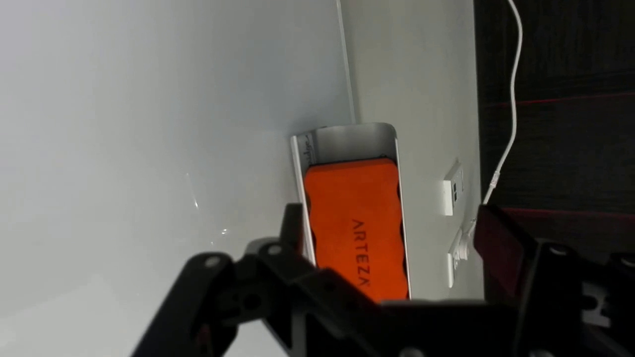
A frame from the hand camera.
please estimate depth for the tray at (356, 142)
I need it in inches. 9.8 inches.
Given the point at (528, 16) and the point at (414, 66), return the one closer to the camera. The point at (414, 66).
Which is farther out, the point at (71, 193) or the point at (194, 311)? The point at (71, 193).
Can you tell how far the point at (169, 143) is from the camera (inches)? 6.7 inches.
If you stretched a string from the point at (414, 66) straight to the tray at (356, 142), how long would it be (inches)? 13.1 inches.
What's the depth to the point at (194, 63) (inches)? 7.1 inches.
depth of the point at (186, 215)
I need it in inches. 7.0 inches.
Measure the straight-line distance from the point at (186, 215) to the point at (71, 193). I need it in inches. 2.0 inches.
